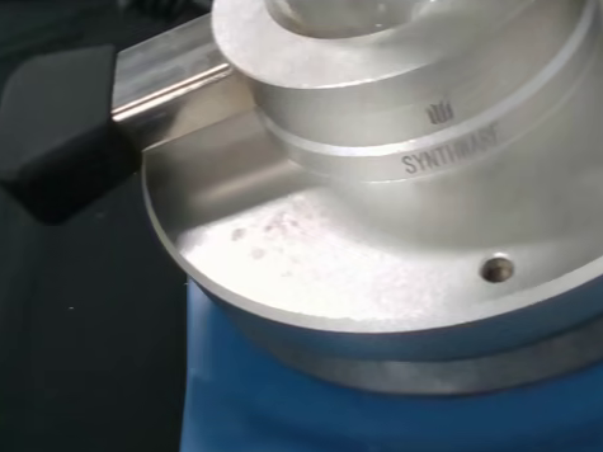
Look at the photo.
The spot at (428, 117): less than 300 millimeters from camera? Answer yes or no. yes
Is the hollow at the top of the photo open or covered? The hollow is open.
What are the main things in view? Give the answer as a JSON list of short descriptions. ["round silver metal piece", "silver bar with a black end", "blue surface", "dark surface"]
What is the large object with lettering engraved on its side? It is a round, stepped silver metal piece with a wide flat rim.
